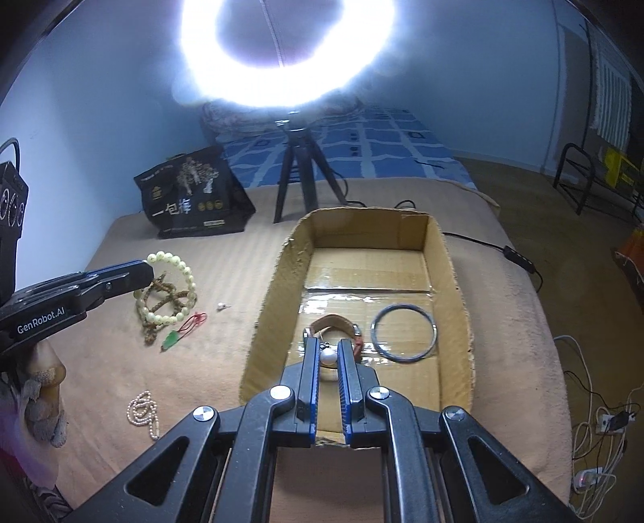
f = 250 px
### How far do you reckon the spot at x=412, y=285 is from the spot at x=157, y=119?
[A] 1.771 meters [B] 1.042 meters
[B]

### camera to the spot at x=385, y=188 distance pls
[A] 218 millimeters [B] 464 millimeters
[B]

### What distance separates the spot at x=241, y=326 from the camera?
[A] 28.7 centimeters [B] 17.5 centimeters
[A]

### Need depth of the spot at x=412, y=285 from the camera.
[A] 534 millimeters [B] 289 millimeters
[B]

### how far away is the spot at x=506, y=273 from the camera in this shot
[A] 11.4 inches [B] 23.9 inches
[A]

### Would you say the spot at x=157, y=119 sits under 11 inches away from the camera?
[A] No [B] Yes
[A]

